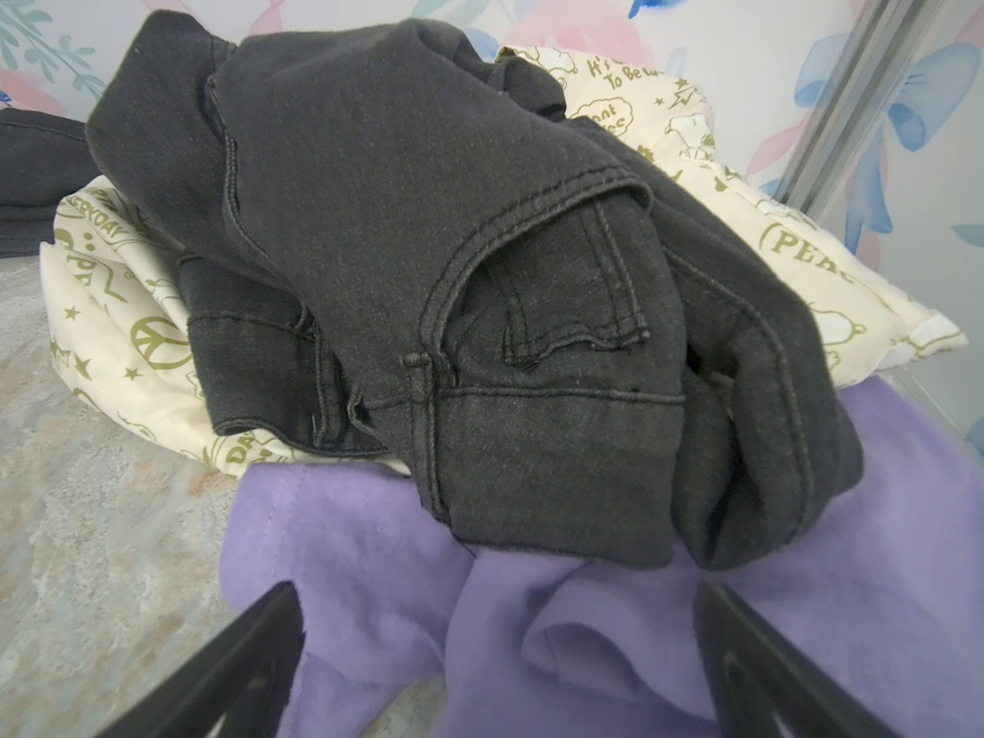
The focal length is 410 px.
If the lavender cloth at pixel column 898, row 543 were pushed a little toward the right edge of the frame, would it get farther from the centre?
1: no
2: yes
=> 2
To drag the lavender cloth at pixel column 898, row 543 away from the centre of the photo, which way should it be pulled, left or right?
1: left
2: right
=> 2
